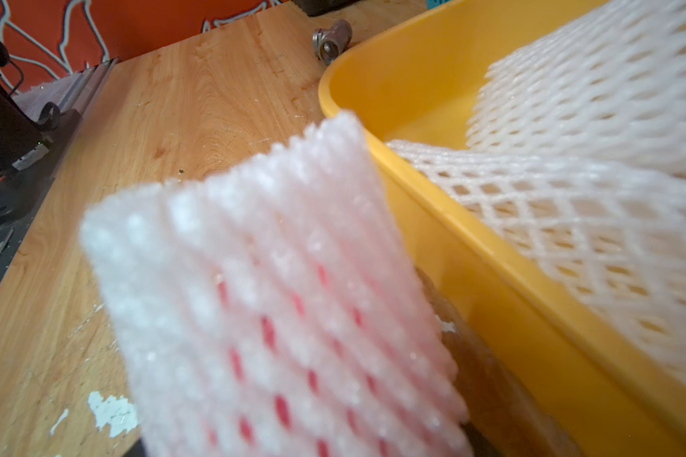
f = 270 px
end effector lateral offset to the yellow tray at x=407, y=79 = 5.9 centimetres right.
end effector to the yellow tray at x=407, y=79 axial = 13.4 centimetres.
